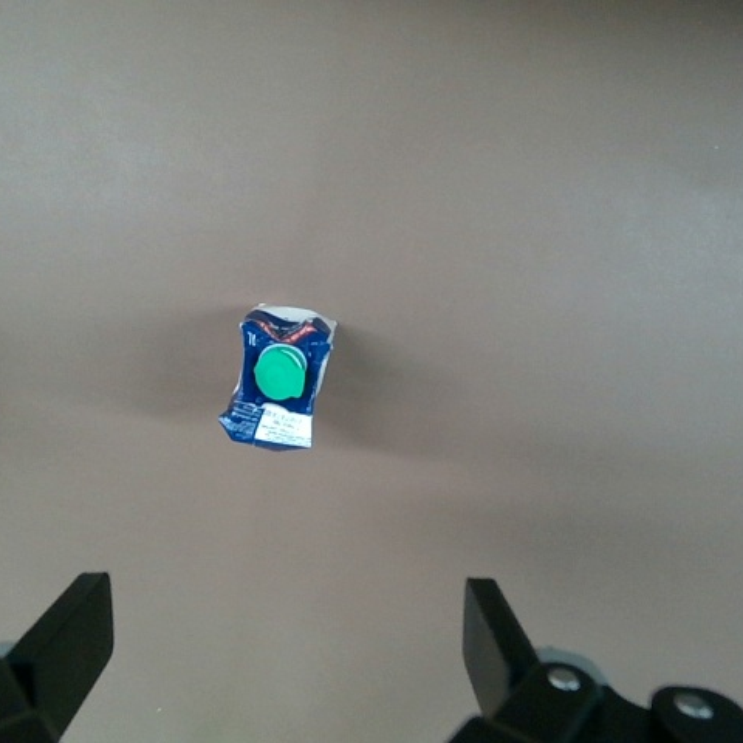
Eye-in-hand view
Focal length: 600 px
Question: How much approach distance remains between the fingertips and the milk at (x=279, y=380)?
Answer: 8 in

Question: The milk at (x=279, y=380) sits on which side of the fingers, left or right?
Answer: left

